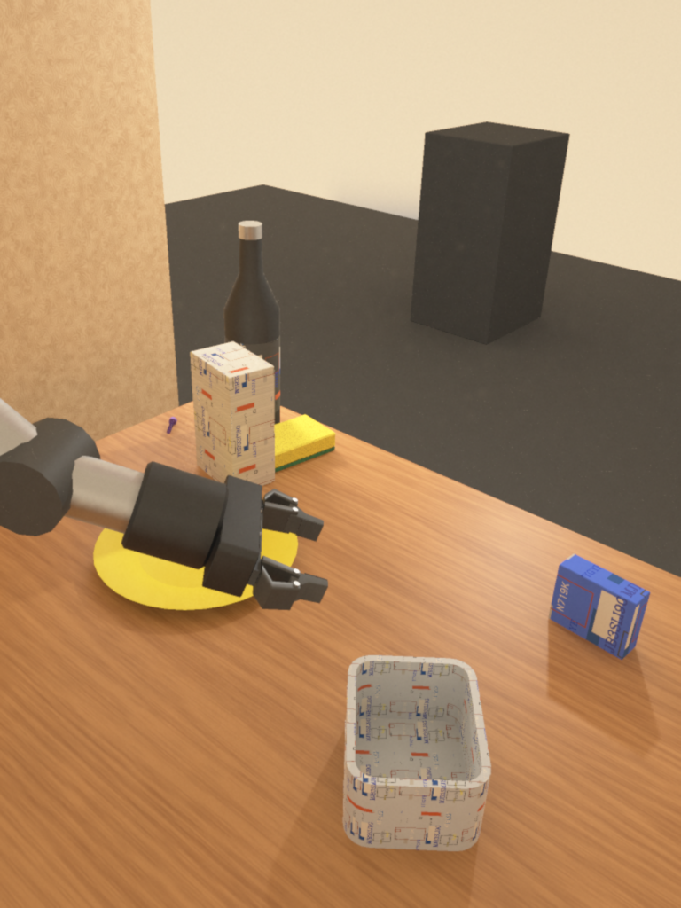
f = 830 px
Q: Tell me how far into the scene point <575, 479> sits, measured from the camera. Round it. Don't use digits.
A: One hundred fifteen inches
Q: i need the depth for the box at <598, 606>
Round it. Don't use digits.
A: Thirty-two inches
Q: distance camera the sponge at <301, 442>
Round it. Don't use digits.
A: Forty-five inches
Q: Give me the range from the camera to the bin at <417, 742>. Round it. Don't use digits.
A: Twenty-eight inches
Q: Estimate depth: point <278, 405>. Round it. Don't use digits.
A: Forty-seven inches
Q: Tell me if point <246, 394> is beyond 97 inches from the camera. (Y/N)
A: N
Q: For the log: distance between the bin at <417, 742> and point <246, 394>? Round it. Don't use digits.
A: Eighteen inches
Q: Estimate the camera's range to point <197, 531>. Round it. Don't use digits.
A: Twenty-four inches
